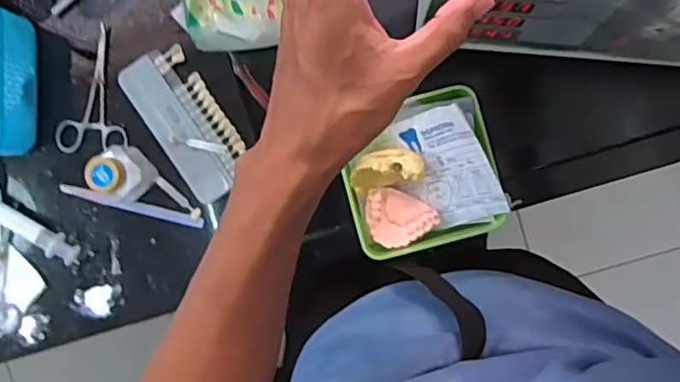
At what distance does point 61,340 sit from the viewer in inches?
23.15

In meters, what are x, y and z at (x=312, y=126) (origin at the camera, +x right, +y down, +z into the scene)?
(-0.013, -0.031, 0.290)

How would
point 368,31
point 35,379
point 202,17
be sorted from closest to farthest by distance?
point 368,31 < point 202,17 < point 35,379

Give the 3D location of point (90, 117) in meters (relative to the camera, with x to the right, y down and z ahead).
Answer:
(-0.239, -0.071, 0.574)

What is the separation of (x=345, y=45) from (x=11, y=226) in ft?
1.42

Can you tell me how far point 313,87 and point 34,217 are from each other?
40.2 centimetres

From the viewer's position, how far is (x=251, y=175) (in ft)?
1.02

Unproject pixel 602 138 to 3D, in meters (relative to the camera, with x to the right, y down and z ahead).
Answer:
(0.345, -0.069, 0.788)

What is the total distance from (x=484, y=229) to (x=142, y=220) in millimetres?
322

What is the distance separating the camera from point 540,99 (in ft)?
2.67

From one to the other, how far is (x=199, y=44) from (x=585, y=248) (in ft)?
3.85

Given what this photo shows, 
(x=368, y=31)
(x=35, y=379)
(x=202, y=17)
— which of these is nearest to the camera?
(x=368, y=31)

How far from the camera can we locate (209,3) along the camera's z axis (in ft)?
1.73

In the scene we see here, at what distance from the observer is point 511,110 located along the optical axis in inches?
32.91

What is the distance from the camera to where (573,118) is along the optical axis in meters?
0.80

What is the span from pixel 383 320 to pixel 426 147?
0.16 meters

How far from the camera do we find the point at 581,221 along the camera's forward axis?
4.673ft

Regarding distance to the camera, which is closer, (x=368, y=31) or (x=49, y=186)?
(x=368, y=31)

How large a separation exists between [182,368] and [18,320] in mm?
358

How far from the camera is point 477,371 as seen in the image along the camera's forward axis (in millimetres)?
366

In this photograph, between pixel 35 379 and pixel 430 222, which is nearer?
pixel 430 222

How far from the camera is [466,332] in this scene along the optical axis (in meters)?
0.40
